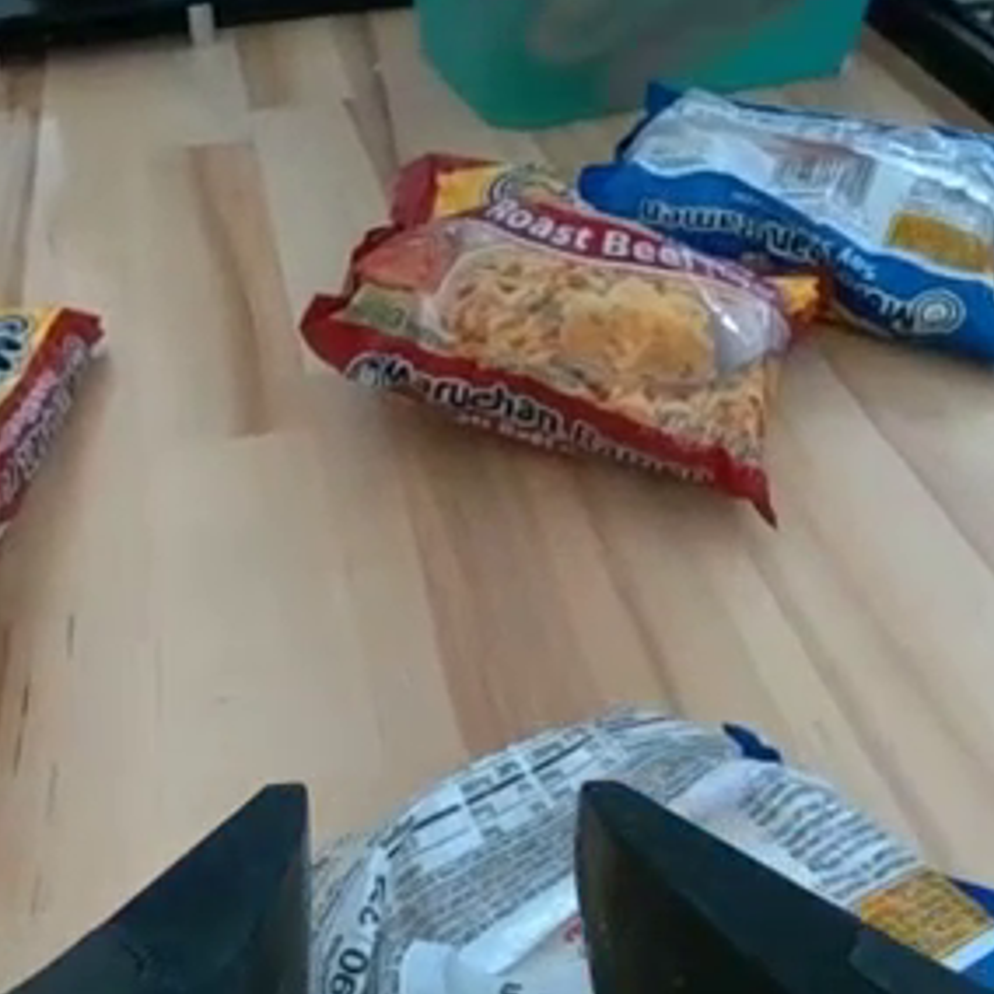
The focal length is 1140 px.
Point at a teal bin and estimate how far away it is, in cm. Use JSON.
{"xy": [547, 57], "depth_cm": 47.3}
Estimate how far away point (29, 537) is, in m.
0.315
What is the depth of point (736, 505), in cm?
30.9
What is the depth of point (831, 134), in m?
0.373
